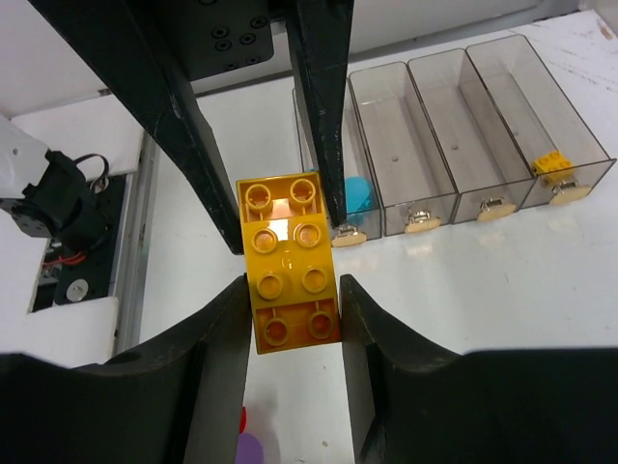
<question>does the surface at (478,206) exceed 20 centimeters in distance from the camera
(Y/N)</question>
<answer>Y</answer>
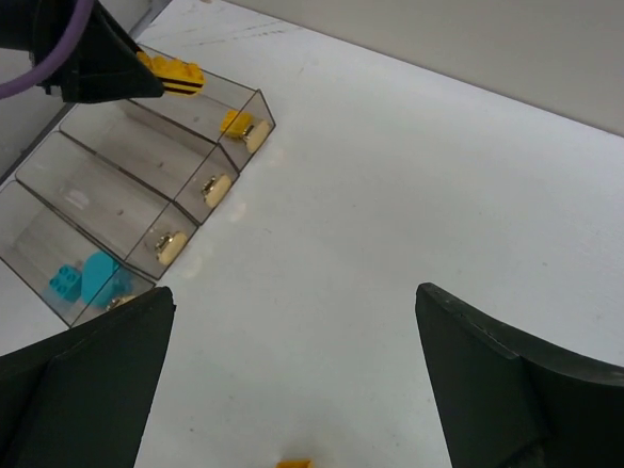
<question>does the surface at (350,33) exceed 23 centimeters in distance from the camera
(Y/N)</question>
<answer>Y</answer>
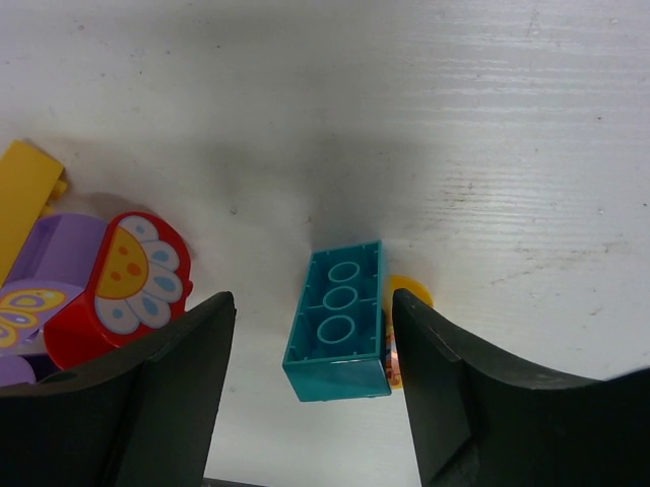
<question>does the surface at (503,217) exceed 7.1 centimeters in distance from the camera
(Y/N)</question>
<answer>Y</answer>
